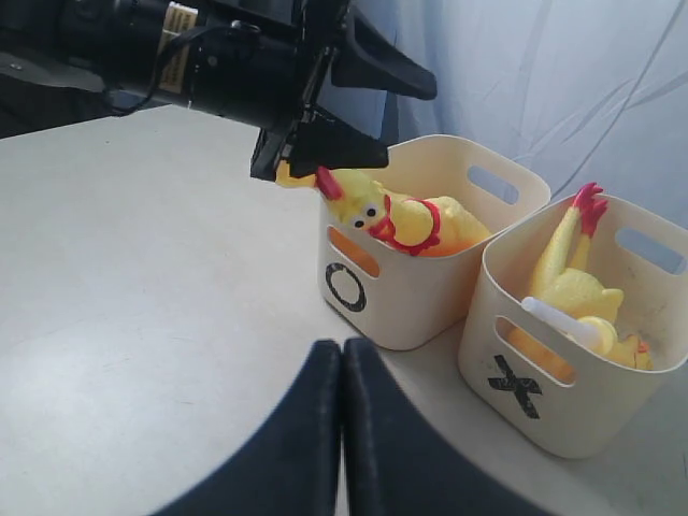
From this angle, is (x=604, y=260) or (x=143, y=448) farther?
(x=604, y=260)

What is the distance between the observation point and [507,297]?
0.45m

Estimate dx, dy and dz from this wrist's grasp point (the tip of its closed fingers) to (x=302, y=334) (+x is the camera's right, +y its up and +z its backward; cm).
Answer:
(-4.3, -7.6, -46.1)

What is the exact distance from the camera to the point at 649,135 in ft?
2.24

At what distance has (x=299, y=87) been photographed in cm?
30.9

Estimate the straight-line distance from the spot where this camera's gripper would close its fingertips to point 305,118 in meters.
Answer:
0.23

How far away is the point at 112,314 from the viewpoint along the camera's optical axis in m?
0.58

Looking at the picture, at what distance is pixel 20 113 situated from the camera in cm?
167.9

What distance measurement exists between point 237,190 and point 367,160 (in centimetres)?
46.6

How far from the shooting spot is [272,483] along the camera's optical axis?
0.07 m

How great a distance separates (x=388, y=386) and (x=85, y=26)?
26.8cm

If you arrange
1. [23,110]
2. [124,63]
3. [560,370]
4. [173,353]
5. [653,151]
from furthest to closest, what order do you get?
[23,110] → [653,151] → [173,353] → [560,370] → [124,63]

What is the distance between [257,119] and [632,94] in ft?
1.85

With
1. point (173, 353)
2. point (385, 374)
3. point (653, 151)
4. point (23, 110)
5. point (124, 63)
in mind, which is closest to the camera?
point (385, 374)

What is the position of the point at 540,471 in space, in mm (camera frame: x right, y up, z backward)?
(179, -212, -482)

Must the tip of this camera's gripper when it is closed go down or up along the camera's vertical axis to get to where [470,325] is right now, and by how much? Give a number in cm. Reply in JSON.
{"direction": "down", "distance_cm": 5.5}

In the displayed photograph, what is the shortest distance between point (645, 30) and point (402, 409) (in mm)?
715

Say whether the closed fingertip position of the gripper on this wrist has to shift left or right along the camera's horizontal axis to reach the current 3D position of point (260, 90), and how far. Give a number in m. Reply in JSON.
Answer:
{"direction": "left", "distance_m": 0.046}

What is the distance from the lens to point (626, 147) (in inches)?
28.04

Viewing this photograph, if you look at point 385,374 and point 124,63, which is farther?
point 124,63

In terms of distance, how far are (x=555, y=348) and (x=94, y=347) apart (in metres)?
0.44

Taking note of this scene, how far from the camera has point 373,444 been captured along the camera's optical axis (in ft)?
0.25

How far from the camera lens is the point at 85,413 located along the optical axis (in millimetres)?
481

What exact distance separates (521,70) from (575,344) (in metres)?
0.53

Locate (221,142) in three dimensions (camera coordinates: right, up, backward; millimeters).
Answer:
(-205, 161, -909)

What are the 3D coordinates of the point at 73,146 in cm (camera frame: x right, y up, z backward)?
(-42.5, 14.2, -84.6)

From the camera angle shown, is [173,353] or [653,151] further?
[653,151]
